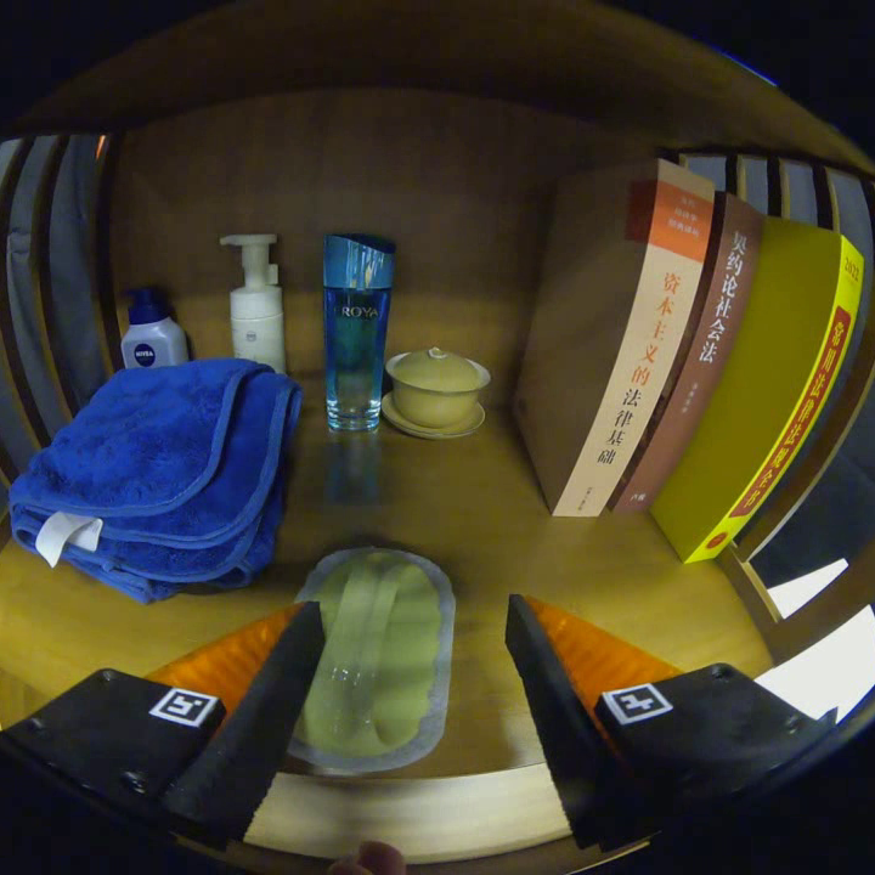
The tall blue bottle at 360,257 measures 4.7 cm across.
The distance of the white pump bottle at 258,295 from the blue towel at 161,463 is about 18.4 cm.
Along the camera's viewing axis, the tall blue bottle at 360,257 is 24.5 cm out.
